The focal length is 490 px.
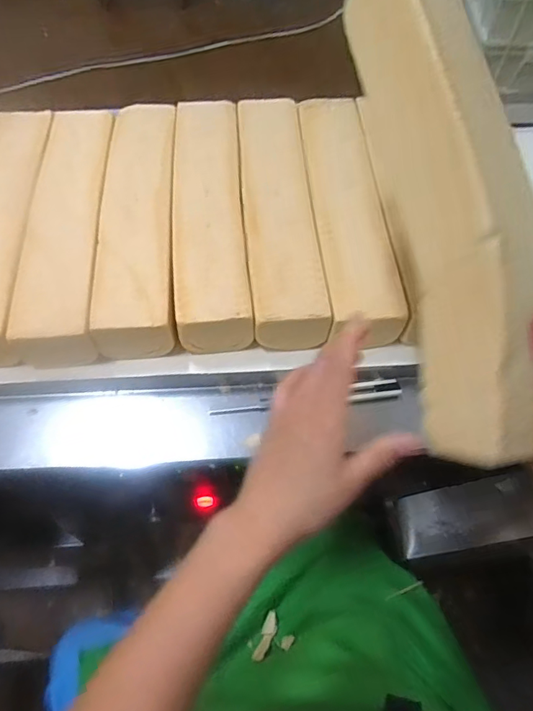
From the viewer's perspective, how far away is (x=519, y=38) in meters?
1.578

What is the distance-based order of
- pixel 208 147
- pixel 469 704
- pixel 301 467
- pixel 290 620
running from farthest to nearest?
1. pixel 208 147
2. pixel 290 620
3. pixel 469 704
4. pixel 301 467

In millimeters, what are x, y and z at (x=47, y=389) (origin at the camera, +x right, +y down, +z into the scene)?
(-225, 36, 505)

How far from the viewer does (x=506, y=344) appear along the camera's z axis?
12.05 inches

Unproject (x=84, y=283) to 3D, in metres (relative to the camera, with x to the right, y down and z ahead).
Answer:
(-0.184, -0.070, 0.509)

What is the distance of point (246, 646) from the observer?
557 mm

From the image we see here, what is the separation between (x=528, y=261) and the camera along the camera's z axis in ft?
1.072

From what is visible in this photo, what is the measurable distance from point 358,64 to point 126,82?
2.081 m

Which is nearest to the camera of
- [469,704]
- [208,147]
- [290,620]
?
[469,704]

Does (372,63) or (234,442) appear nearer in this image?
(372,63)

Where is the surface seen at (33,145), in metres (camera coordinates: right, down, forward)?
(-0.279, -0.246, 0.621)

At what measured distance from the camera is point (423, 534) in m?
0.603

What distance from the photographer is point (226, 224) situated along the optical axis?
563mm

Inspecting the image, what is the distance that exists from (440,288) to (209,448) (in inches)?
11.67

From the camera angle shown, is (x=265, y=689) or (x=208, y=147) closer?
(x=265, y=689)

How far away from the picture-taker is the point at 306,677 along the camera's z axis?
49.9 centimetres

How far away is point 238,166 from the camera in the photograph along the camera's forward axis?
0.617 metres

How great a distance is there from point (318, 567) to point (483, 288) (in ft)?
1.366

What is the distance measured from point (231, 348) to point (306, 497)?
0.827 ft

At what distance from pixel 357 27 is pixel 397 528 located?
20.66 inches

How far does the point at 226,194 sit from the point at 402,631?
1.726 ft

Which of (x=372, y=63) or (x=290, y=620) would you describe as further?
(x=290, y=620)

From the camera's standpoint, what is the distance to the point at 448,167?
1.020 ft
